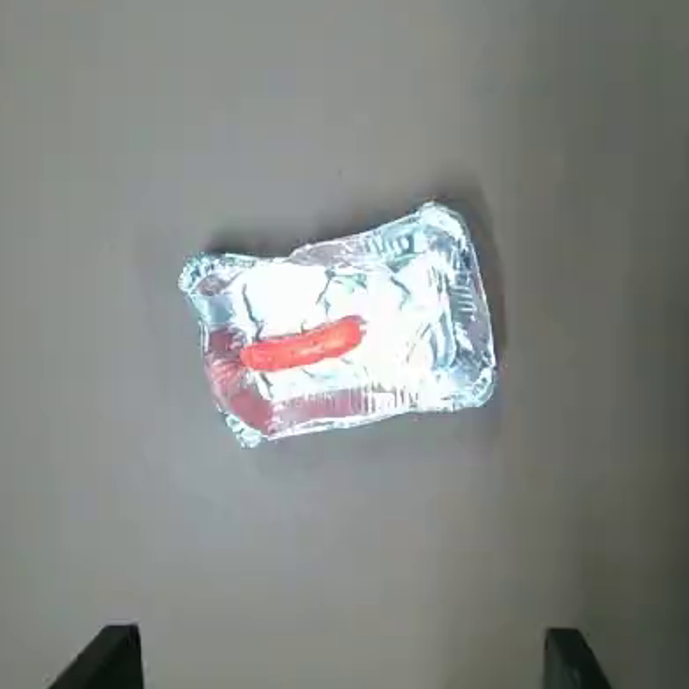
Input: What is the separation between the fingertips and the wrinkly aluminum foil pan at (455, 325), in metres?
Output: 0.423 metres.
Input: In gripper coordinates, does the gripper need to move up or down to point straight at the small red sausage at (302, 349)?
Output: Up.
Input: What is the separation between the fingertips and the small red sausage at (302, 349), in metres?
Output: 0.426 metres.
